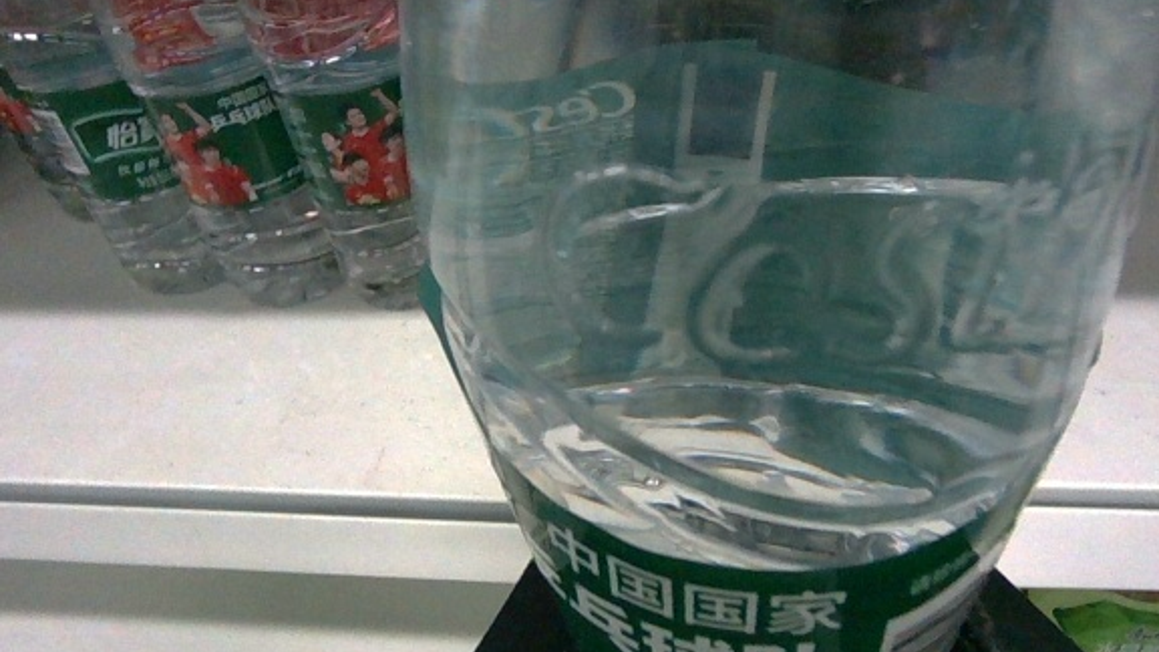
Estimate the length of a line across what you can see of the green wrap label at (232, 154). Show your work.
Actual size: about 4.8 cm
Opposite edges: (208, 93), (252, 203)
Apparent size = sqrt((252 - 208)^2 + (203 - 93)^2) = 118 px
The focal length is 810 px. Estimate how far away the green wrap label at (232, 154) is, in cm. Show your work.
Distance from the camera = focal length * actual size / apparent size = 810 * 4.8 / 118 = 32.9 cm
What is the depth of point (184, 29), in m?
0.31
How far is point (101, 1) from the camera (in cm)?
30.3
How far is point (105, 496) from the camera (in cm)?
30.8
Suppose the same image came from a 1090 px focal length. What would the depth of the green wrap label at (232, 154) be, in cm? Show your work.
Distance from the camera = focal length * actual size / apparent size = 1090 * 4.8 / 118 = 44.3 cm
